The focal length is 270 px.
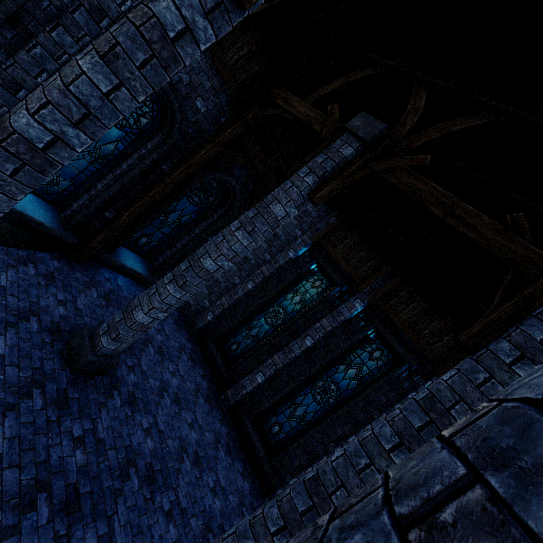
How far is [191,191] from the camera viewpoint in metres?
8.46

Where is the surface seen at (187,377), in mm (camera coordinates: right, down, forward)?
(-2551, 3192, 8203)

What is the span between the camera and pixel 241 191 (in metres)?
8.95

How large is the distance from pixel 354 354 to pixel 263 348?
9.76ft

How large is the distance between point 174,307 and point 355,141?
463 centimetres

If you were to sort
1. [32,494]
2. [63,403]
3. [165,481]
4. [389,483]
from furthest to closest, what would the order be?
1. [165,481]
2. [63,403]
3. [32,494]
4. [389,483]

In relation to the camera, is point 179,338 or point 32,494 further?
point 179,338

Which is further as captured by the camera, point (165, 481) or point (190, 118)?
point (190, 118)

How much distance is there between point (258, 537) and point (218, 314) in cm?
750

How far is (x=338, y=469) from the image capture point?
312 centimetres

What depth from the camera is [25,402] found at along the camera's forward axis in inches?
161

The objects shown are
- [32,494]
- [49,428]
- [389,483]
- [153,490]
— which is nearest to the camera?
[389,483]

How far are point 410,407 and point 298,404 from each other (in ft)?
19.4

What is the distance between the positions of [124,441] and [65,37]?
7.23 meters

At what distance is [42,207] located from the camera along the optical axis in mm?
6461

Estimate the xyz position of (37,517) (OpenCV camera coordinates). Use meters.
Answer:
(-2.92, 3.07, 3.39)

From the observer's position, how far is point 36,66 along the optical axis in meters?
4.71

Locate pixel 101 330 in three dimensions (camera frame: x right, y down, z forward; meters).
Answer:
(-3.31, 1.15, 5.29)

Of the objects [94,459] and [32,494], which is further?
[94,459]

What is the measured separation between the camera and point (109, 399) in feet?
17.7

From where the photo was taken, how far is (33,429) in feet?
13.0

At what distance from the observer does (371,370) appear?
8.08 metres

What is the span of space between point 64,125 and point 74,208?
497cm
